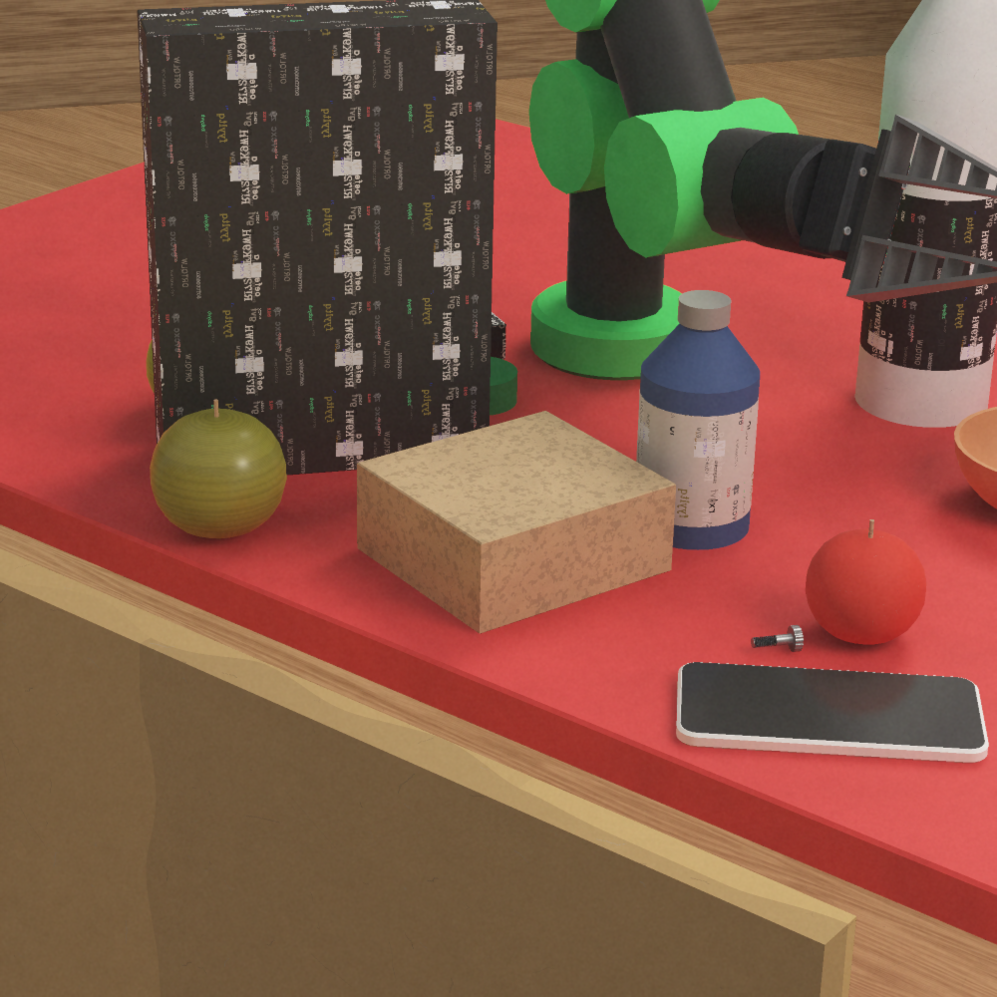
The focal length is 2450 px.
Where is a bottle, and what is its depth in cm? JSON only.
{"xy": [702, 422], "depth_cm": 139.8}
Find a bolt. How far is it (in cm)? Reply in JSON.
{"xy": [782, 639], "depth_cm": 132.1}
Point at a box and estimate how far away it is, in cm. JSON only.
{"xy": [322, 219], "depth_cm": 144.6}
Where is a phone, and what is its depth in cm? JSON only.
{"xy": [830, 712], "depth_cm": 125.4}
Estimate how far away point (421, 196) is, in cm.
145.4
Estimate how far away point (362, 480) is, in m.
1.40
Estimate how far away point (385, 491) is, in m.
1.38
